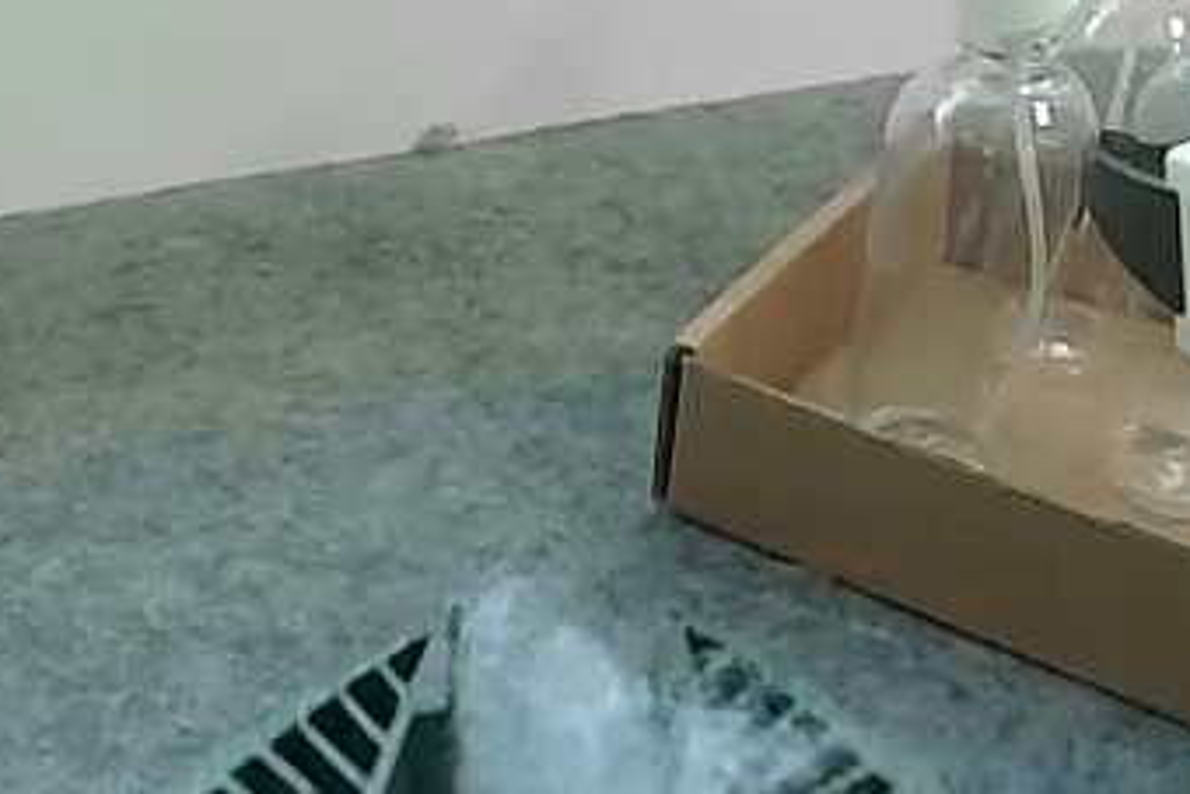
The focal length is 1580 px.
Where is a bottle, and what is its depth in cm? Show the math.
Location: (992, 131)
Endpoints: (892, 106), (1094, 129)
Apparent size = √((1094 - 892)² + (129 - 106)²) = 203 px
Physical size ≈ 3.9 cm
Distance from the camera = focal length × physical size / apparent size = 1580 × 3.9 / 203 = 30.4 cm
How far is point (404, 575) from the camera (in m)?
0.324
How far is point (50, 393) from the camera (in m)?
0.378
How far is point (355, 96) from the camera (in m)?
0.478
